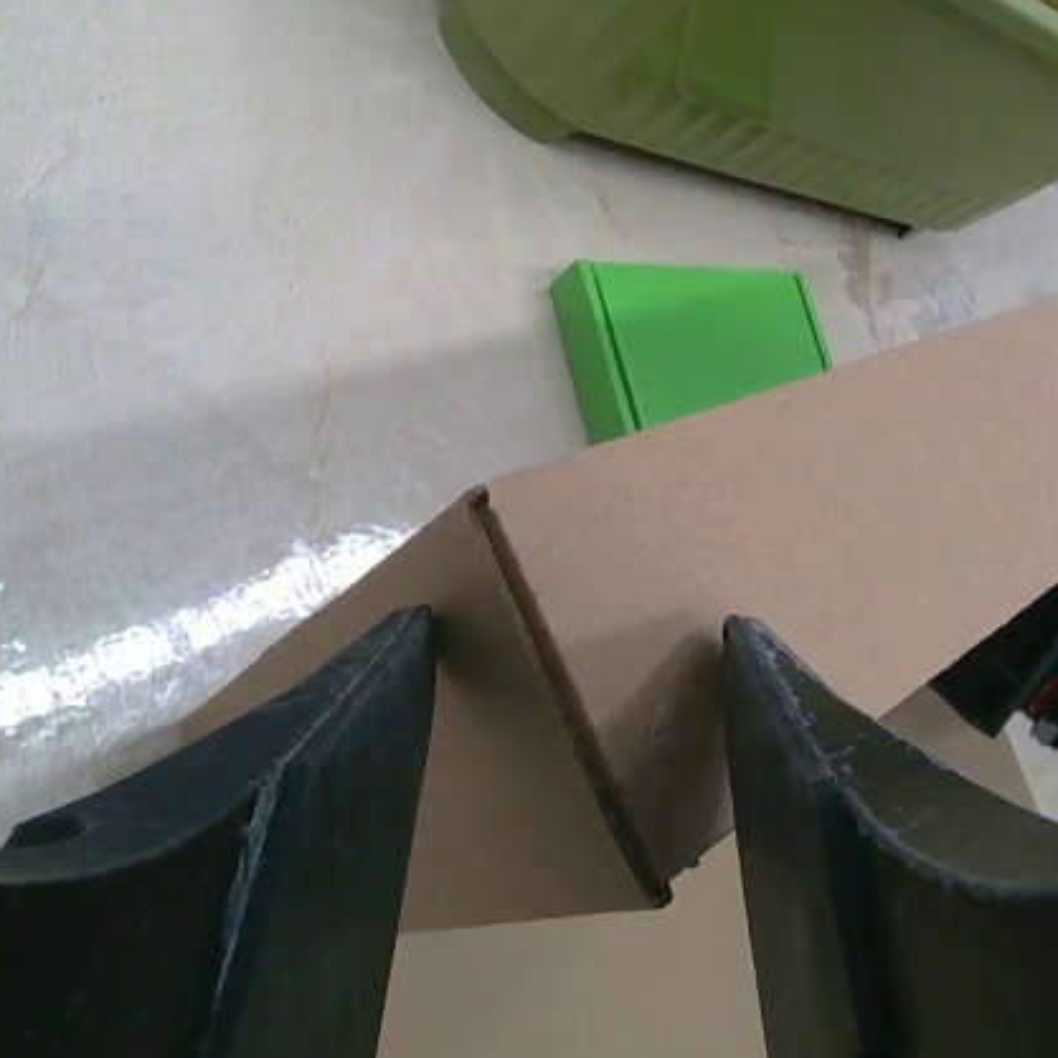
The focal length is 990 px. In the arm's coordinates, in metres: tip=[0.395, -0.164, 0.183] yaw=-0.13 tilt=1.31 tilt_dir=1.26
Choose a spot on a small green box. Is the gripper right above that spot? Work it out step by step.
Small green box: at (668, 346)
Where the gripper would land: (575, 633)
Offset right in the image ≈ 0.129 m
Offset up in the image ≈ 0.163 m
Image right, in the arm's axes = (cos(yaw), sin(yaw)) = (cos(-0.13), sin(-0.13)) = (0.992, -0.130)
Image up, in the arm's axes = (-sin(yaw), cos(yaw)) = (0.130, 0.992)
Move = offset right × image right + offset up × image up = 0.129 × (0.992, -0.130) + 0.163 × (0.130, 0.992) = (0.149, 0.145) m
New position = tip + move = (0.395, -0.164) + (0.149, 0.145) = (0.544, -0.019) m
Length of the move = √(0.149² + 0.145²) = 0.208 m
Lined up (within 0.02 m)? 0.208 ≥ 0.02, so no
